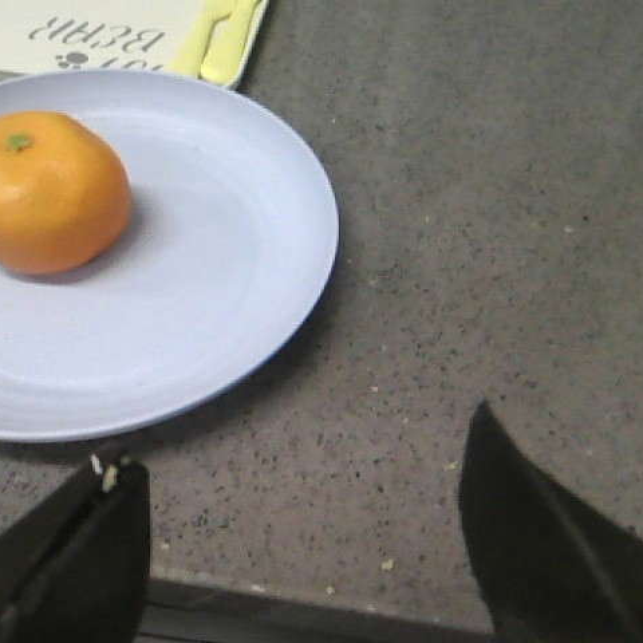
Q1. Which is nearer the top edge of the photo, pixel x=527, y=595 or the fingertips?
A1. the fingertips

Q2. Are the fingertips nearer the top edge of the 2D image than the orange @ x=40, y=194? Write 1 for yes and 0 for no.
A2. 0

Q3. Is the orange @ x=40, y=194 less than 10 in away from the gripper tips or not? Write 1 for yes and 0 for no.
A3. 1

